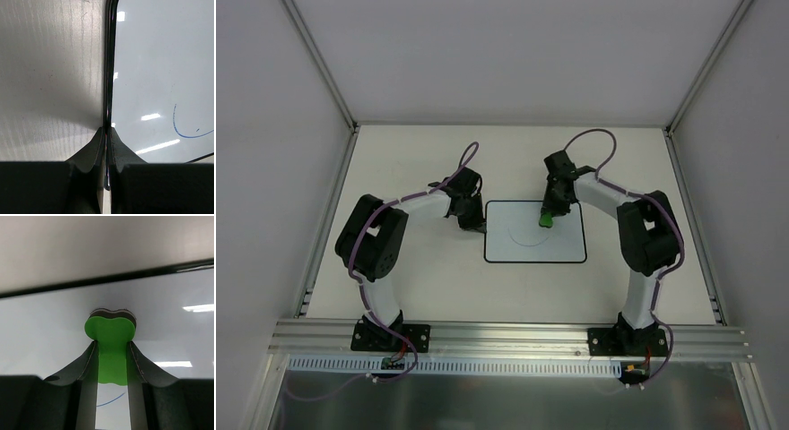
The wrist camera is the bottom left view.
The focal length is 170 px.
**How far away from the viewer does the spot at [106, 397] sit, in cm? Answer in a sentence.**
Along the camera's viewing axis, the spot at [106, 397] is 21.3 centimeters out.

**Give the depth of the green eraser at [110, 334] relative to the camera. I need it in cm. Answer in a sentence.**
The z-distance from the camera to the green eraser at [110, 334] is 14.4 centimeters.

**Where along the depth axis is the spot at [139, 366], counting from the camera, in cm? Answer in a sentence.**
Seen from the camera, the spot at [139, 366] lies at a depth of 8.9 centimeters.

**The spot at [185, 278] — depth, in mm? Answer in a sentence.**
The depth of the spot at [185, 278] is 128 millimeters.

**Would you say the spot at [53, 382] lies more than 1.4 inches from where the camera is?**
yes

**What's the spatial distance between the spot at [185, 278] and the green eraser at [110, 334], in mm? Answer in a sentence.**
The direct distance between the spot at [185, 278] and the green eraser at [110, 334] works out to 73 millimeters.

